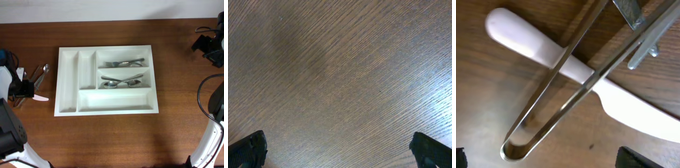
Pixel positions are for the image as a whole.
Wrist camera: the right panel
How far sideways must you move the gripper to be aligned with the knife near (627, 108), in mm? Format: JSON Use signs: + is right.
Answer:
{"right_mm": 64}
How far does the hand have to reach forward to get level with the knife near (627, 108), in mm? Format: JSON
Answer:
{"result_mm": 40}
